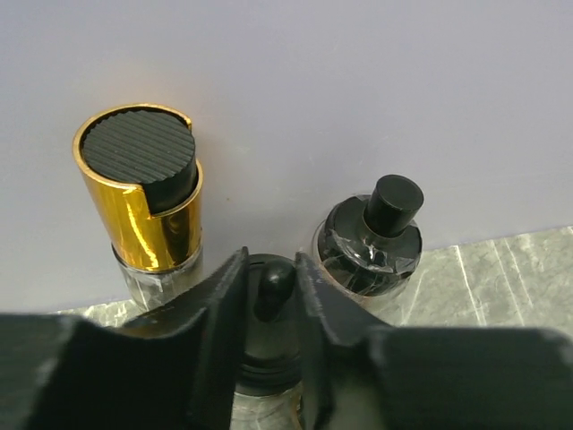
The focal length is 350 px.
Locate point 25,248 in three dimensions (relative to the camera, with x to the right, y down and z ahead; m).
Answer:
(-0.144, 0.017, 0.192)

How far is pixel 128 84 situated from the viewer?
135 mm

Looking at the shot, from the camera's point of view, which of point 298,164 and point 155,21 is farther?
point 298,164

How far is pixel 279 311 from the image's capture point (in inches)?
5.68

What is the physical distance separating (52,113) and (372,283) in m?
0.168

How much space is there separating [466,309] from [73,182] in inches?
12.31

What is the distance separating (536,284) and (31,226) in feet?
1.354

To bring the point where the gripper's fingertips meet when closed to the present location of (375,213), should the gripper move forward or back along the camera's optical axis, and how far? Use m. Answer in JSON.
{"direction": "forward", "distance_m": 0.031}

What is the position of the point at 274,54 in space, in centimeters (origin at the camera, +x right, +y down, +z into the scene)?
(-0.4, -6.5, 14.0)

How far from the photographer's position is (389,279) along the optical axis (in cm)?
19.0

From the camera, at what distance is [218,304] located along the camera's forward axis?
0.089 metres

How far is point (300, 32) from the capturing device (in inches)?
5.31

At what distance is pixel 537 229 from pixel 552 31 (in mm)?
281

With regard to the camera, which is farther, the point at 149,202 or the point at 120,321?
the point at 120,321

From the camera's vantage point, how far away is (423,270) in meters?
0.323

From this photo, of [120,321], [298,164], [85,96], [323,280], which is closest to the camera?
[323,280]

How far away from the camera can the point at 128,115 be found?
0.418 feet

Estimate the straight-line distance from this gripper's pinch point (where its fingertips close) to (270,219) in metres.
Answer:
0.085

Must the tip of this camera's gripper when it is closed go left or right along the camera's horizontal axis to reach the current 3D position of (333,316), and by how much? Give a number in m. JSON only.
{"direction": "right", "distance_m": 0.017}

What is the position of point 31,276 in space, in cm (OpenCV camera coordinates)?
(-15.5, 3.6, 21.2)

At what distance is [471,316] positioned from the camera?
0.995 feet

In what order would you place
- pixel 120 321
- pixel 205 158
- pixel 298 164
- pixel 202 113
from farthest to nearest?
pixel 120 321 → pixel 298 164 → pixel 205 158 → pixel 202 113

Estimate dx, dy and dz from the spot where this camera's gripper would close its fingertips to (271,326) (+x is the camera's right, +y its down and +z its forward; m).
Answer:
(0.000, 0.030, 0.003)

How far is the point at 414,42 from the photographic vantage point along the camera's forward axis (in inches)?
5.96

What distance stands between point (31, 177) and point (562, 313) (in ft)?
1.385

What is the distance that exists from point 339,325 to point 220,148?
12.2 cm

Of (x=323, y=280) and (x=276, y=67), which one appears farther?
(x=276, y=67)
